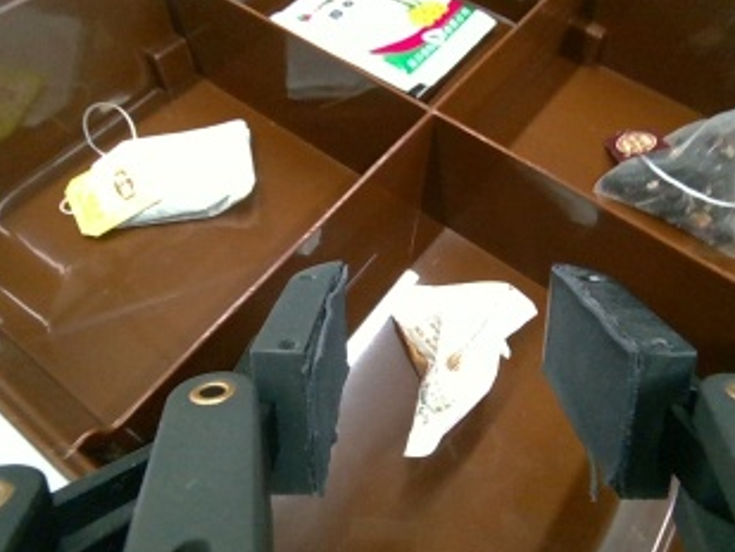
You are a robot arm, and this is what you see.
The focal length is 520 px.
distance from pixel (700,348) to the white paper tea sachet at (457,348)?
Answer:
About 3.0 in apart.
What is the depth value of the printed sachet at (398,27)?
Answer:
Looks like 9.3 in.
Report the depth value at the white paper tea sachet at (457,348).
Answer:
About 5.6 in from the camera.
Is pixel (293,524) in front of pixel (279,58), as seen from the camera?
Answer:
yes
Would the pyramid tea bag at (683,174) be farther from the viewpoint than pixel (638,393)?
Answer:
yes
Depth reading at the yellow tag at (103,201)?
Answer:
The camera is 7.4 in from the yellow tag at (103,201).
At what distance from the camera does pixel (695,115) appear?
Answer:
It's 8.6 in away.
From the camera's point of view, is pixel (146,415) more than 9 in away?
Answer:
no
